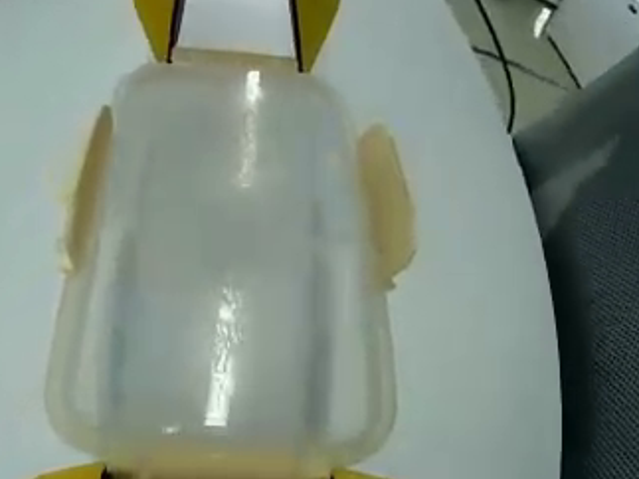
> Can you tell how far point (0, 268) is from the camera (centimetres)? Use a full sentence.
From the lens, point (0, 268) is about 18.8 centimetres away.
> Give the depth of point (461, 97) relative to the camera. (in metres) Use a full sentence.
Looking through the camera, point (461, 97) is about 0.352 metres away.
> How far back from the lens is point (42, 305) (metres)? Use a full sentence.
The estimated depth of point (42, 305) from the camera is 0.185 metres.
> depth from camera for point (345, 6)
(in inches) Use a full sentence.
The z-distance from the camera to point (345, 6) is 15.2 inches.
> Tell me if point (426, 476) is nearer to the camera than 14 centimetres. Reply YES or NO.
NO
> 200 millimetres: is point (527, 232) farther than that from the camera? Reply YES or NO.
YES
